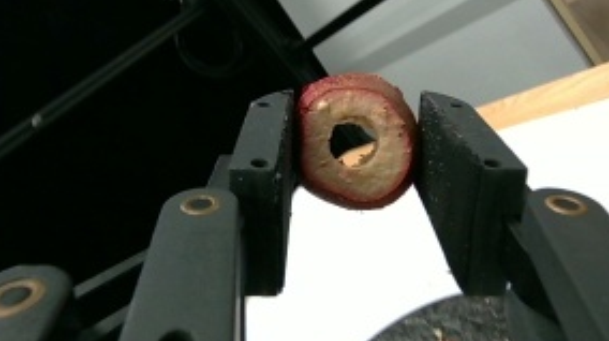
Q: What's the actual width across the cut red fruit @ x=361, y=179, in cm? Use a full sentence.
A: Width-wise, the cut red fruit @ x=361, y=179 comes in at 2.5 cm.
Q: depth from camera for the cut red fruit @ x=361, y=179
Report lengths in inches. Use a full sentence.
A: Along the camera's viewing axis, the cut red fruit @ x=361, y=179 is 4.1 in out.
